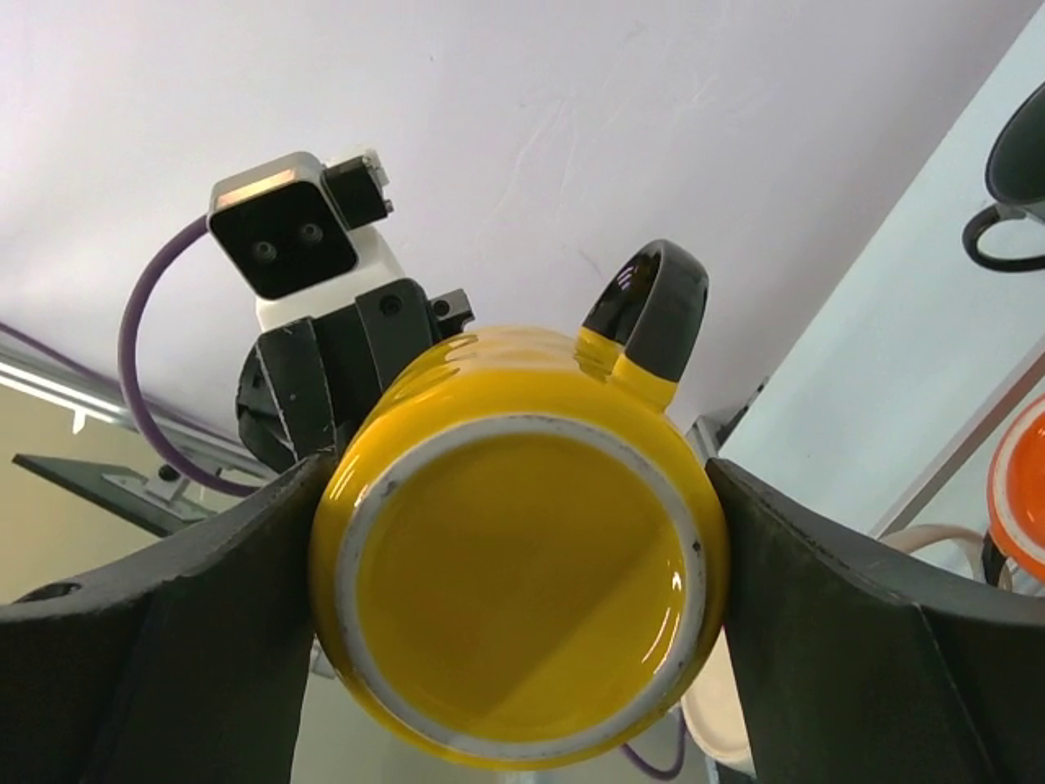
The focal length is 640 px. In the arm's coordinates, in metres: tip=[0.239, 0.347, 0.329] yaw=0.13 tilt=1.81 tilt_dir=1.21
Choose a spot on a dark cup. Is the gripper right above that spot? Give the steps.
Dark cup: at (1016, 164)
Going straight down, the gripper lands: right of the picture
Offset right in the picture: about 0.189 m, after correcting for the viewing angle (in raw pixels, the point is left of the landing spot)
Offset up in the picture: about 0.254 m
Picture right, in the arm's axes = (cos(yaw), sin(yaw)) = (cos(0.13), sin(0.13)) = (0.992, 0.130)
Picture up, in the arm's axes = (-sin(yaw), cos(yaw)) = (-0.130, 0.992)
Move = offset right * picture right + offset up * picture up = 0.189 * (0.992, 0.130) + 0.254 * (-0.130, 0.992) = (0.154, 0.277) m
Goal = tip + move = (0.239, 0.347) + (0.154, 0.277) = (0.393, 0.624) m
Distance to move = sqrt(0.154^2 + 0.277^2) = 0.317 m
Lined up (within 0.02 m)? 0.317 >= 0.02, so no
